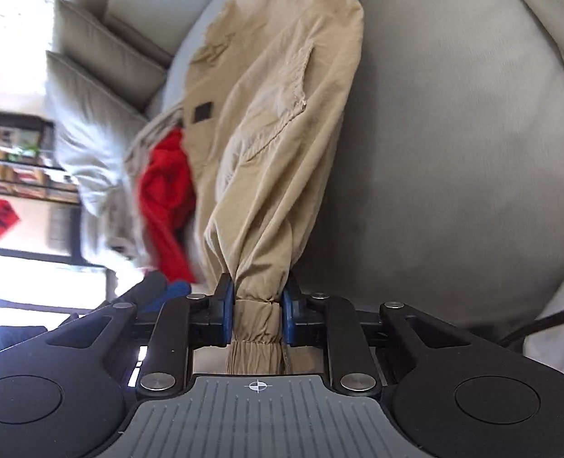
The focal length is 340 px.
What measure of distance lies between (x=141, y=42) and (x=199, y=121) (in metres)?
0.711

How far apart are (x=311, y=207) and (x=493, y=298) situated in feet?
0.336

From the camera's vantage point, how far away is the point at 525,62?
0.383ft

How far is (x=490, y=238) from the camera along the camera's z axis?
0.139 m

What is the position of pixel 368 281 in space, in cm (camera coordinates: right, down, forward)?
(5.5, 3.3, 20.9)

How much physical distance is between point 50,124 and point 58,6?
1.122 meters

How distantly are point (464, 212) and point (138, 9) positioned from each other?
924 mm

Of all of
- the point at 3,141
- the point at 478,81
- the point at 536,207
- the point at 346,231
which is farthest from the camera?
the point at 3,141

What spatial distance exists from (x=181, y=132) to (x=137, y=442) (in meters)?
0.389

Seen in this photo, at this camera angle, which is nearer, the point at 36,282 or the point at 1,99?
the point at 1,99

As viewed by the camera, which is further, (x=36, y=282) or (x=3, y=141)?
(x=36, y=282)

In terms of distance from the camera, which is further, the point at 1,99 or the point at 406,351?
the point at 1,99

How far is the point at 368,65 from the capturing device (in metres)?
0.217

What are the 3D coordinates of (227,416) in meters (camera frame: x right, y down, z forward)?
(-0.009, 0.032, 0.051)

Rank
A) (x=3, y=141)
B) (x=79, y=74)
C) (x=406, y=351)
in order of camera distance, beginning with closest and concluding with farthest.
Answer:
(x=406, y=351) < (x=79, y=74) < (x=3, y=141)

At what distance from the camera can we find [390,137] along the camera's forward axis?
193mm

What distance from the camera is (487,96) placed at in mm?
136

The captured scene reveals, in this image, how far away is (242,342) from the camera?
114mm

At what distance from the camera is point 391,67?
19.6 centimetres

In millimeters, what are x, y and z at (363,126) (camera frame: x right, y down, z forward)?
(54, -67, 215)

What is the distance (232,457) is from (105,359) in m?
0.037

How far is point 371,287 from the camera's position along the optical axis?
0.208 meters

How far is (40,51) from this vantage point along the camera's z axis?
0.964 metres
